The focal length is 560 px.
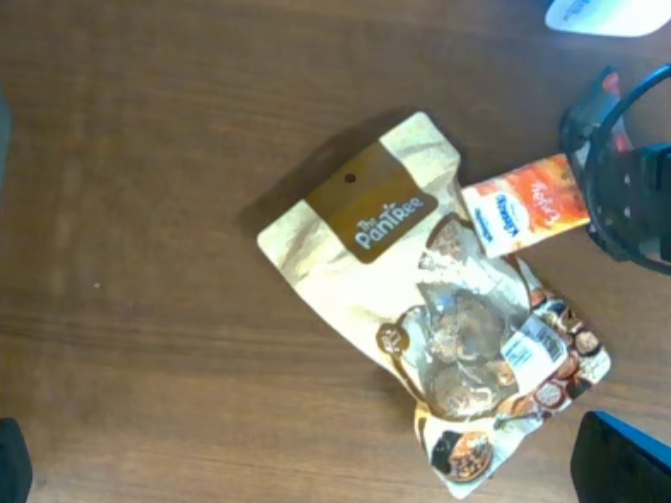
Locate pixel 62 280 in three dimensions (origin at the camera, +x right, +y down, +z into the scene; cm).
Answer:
(-19.4, 2.1, 38.2)

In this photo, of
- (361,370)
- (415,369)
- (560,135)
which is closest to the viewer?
(415,369)

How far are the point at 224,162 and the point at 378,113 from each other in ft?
0.392

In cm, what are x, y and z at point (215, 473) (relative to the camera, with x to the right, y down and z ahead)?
(-8.3, 15.4, 38.0)

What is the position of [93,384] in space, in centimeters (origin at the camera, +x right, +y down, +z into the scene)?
(-16.9, 9.3, 37.7)

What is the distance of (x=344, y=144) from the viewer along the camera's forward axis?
41.0 centimetres

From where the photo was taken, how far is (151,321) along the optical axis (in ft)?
1.263

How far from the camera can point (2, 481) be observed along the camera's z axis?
0.277ft

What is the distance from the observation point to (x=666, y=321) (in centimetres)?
42.0

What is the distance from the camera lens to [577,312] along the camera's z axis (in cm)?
41.5

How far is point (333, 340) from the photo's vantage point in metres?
0.396

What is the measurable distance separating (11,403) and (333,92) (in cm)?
31.9

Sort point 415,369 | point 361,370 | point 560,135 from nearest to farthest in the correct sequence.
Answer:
point 415,369 → point 361,370 → point 560,135

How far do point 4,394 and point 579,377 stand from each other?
1.316ft

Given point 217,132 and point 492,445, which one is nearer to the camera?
point 492,445

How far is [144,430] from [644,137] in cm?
42.8

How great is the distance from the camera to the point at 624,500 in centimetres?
8.4

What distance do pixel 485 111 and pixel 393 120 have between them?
0.231ft

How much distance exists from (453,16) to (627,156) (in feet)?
0.572

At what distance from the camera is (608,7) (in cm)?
40.4

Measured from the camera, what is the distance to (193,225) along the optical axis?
0.394 meters

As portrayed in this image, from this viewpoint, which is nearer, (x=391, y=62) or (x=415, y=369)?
(x=415, y=369)

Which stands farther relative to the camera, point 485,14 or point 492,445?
point 485,14
